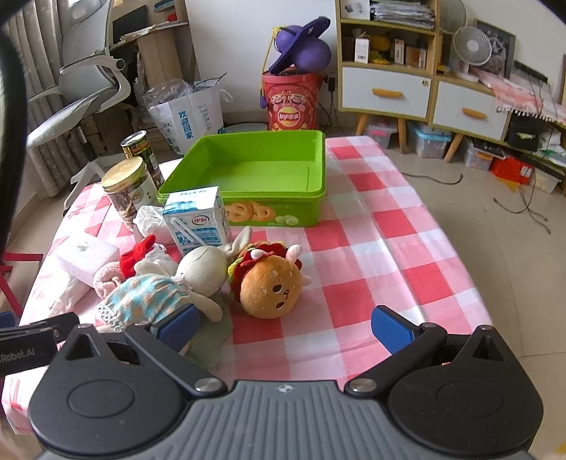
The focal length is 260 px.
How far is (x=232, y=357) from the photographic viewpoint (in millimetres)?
261

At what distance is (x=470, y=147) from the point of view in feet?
3.068

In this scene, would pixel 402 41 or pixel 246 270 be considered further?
pixel 402 41

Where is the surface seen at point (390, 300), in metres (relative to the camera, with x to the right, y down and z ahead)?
(0.124, 0.064, 0.290)

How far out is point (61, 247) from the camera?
29.9 centimetres

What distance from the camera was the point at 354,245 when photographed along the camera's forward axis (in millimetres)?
353

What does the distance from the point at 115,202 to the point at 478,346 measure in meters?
0.471

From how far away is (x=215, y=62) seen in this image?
45.43 inches

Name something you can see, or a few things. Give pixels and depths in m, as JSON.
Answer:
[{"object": "burger plush", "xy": [271, 287], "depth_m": 0.245}]

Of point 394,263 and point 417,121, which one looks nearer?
point 394,263

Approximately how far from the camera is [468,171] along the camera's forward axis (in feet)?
3.238

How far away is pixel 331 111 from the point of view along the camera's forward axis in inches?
46.69

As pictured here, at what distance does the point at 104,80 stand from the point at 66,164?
0.707 meters

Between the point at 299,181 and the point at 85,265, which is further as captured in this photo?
the point at 299,181

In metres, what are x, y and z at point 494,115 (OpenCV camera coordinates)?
(0.887, -0.552, 0.748)

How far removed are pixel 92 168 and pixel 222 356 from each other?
1.346 meters

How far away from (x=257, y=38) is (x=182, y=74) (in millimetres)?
542

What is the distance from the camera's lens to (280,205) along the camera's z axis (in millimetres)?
351
